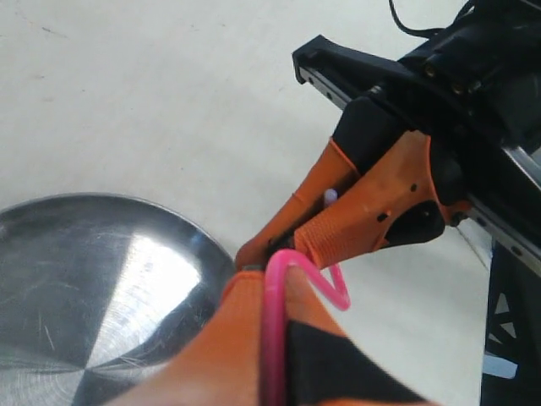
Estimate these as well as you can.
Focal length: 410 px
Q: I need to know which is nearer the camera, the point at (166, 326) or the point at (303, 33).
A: Of the point at (166, 326) and the point at (303, 33), the one in front from the camera's view is the point at (166, 326).
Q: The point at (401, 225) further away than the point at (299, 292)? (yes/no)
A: yes
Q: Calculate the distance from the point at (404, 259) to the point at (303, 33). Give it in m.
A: A straight line from the point at (404, 259) to the point at (303, 33) would be 0.293 m long.
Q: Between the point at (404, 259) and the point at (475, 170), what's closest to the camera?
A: Checking the point at (404, 259) against the point at (475, 170), the one with less depth is the point at (475, 170).
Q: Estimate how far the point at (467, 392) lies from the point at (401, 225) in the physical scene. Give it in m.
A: distance from the point at (401, 225) to the point at (467, 392) is roughly 0.284 m
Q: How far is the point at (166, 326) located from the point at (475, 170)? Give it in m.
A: A straight line from the point at (166, 326) to the point at (475, 170) would be 0.252 m long.
